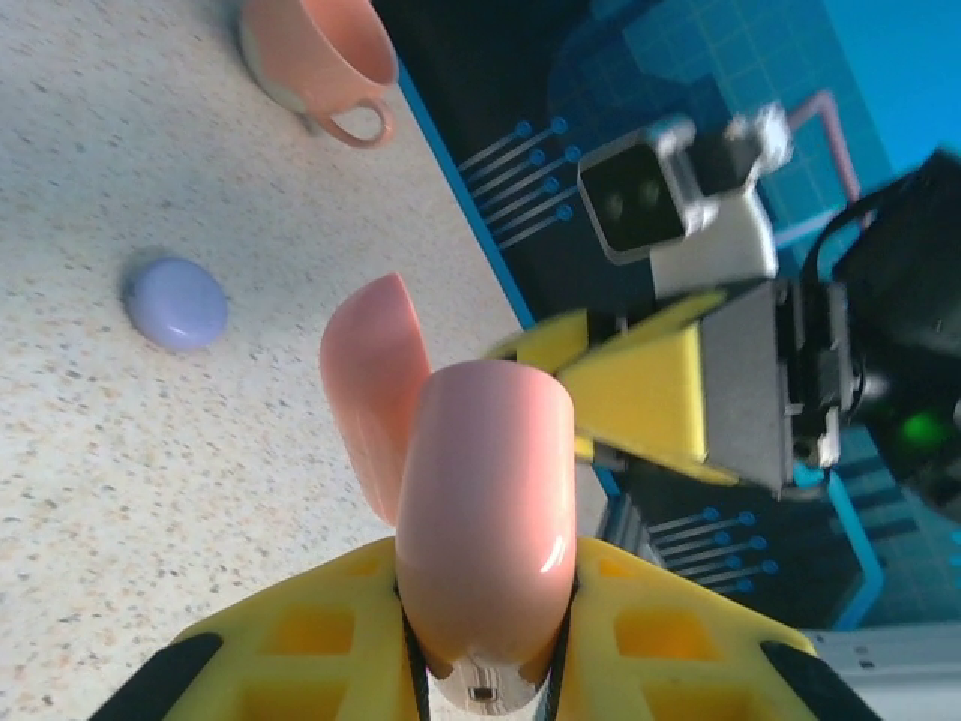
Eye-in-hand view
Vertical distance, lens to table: 25.7 cm
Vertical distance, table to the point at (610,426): 21.0 cm
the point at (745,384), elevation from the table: 24.2 cm
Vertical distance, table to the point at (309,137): 0.0 cm
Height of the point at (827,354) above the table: 26.4 cm
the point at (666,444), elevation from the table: 22.1 cm
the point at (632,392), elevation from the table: 21.8 cm
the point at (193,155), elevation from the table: 0.0 cm
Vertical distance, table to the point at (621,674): 23.2 cm
